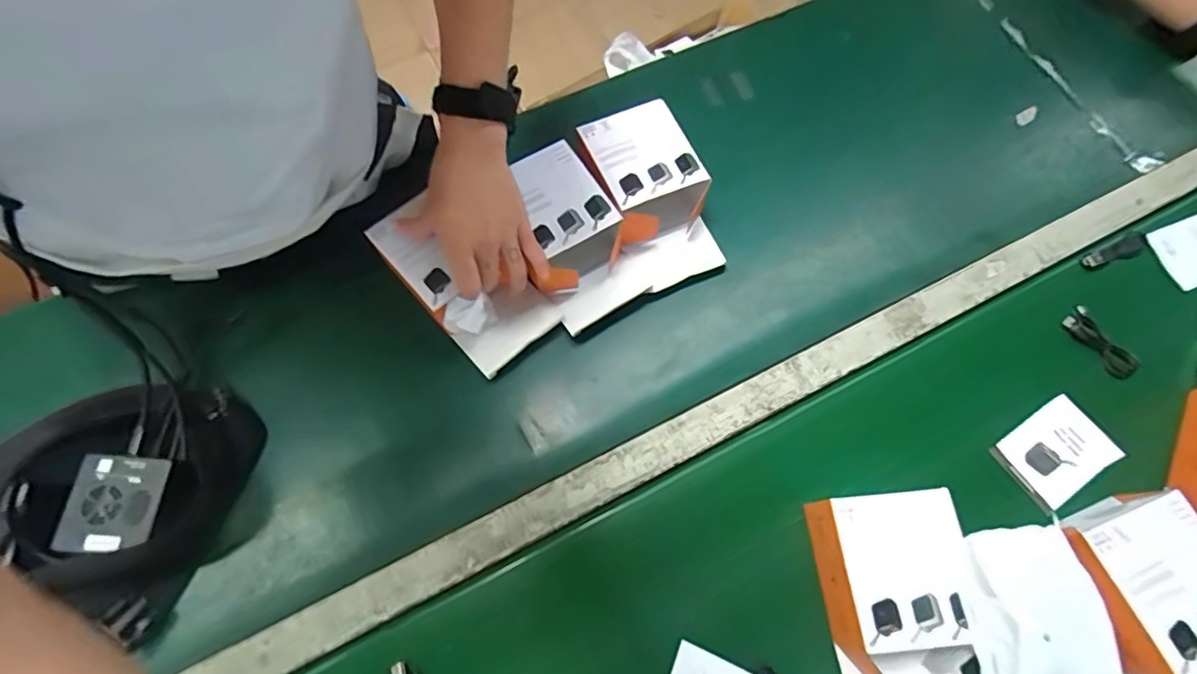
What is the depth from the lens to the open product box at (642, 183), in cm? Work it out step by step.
Edges: (622, 110), (698, 274)
True size across the view ≈ 18.6 cm
Size in pixels = √((698 - 622)² + (274 - 110)²) = 181 px
Focal length ≈ 560 px
Distance from the camera = focal length × true size / size in pixels = 560 × 18.6 / 181 = 57.5 cm
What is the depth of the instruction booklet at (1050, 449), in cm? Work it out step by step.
Edges: (1021, 485), (1093, 421)
True size across the view ≈ 9.0 cm
Size in pixels = √((1093 - 1021)² + (485 - 421)²) = 96 px
Distance from the camera = focal length × true size / size in pixels = 560 × 9.0 / 96 = 52.5 cm
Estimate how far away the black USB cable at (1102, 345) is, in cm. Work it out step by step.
Edges: (1069, 313), (1132, 374)
True size across the view ≈ 8.8 cm
Size in pixels = √((1132 - 1069)² + (374 - 313)²) = 88 px
Distance from the camera = focal length × true size / size in pixels = 560 × 8.8 / 88 = 56.0 cm
